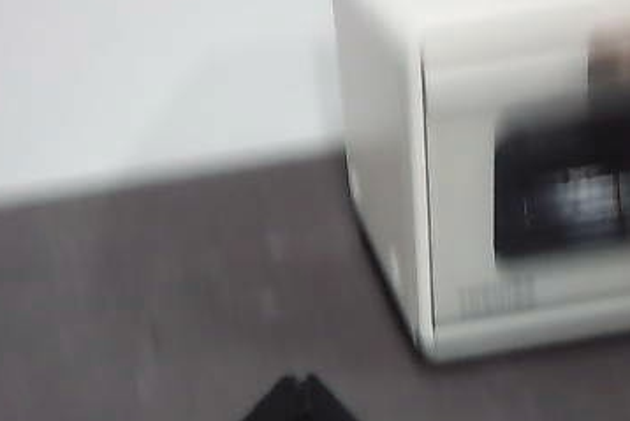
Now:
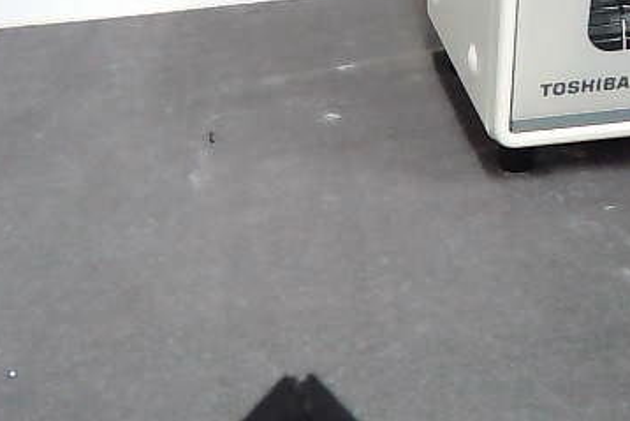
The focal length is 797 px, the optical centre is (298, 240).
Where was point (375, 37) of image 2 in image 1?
[302, 211]
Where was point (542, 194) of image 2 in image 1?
[468, 387]
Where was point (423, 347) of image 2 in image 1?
out of view
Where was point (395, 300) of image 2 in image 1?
out of view
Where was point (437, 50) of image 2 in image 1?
[360, 223]
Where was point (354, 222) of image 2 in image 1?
out of view
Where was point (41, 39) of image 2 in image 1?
out of view
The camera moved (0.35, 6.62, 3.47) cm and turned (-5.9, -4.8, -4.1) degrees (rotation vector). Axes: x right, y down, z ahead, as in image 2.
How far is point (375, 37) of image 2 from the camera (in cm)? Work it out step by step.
Same point in image 1: (302, 211)
Lens distortion: small
With the camera's turn undone = (302, 211) rotated by (5.9, 4.8, 4.1) degrees = (374, 131)
Parallax in y = 131 − 37 = 94 px
Pixels from centre = 131 − 240 = -109 px
Depth = (focal length × move down − pixels from centre × move ahead) / parallax = (797 × 6.62 − (-109) × 3.47) / 94 = (5276.14 − (-378.23)) / 94 = 5654.37 / 94 = 60.2 cm
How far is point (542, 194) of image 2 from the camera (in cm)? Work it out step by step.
Same point in image 1: (468, 387)
Lens distortion: small
With the camera's turn undone = (468, 387) rotated by (5.9, 4.8, 4.1) degrees = (528, 320)
Parallax in y = 320 − 194 = 126 px
Pixels from centre = 320 − 240 = 80 px
Depth = (focal length × move down − pixels from centre × move ahead) / parallax = (797 × 6.62 − 80 × 3.47) / 126 = (5276.14 − 277.6) / 126 = 4998.54 / 126 = 39.7 cm
